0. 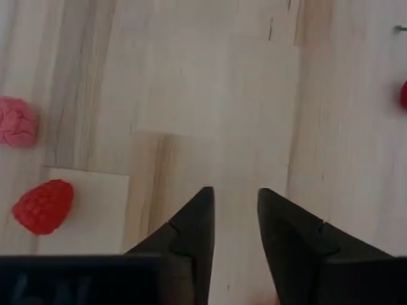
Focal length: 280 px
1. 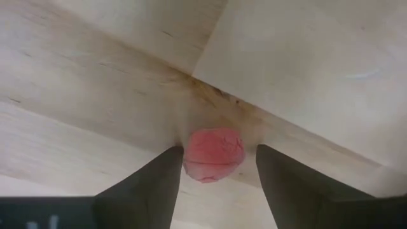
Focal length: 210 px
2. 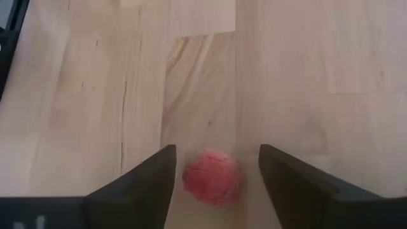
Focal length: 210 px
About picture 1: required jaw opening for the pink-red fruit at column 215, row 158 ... 1 inch
